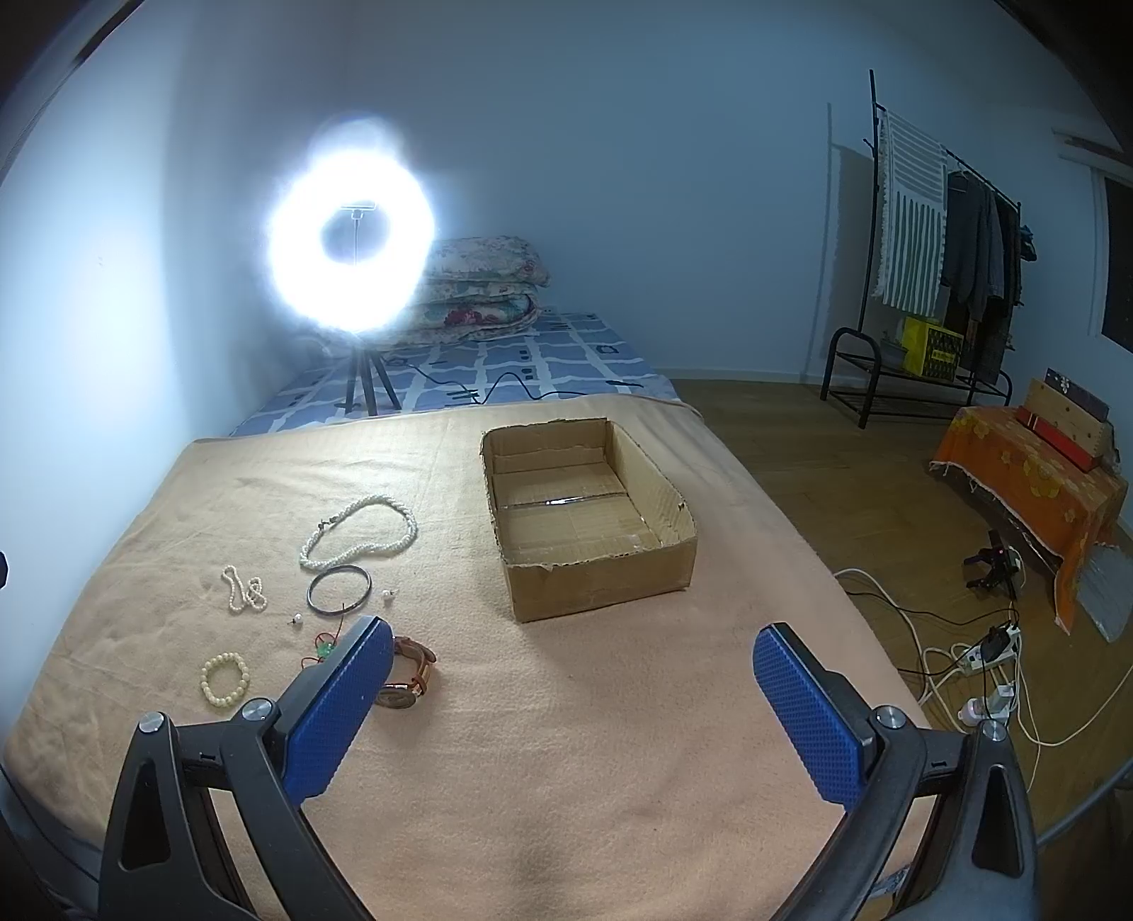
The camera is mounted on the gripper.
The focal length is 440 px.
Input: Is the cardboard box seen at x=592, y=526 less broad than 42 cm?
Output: yes
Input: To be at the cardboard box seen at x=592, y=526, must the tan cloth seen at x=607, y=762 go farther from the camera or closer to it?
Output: farther
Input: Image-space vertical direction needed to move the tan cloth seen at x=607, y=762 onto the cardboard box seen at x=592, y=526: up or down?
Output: up
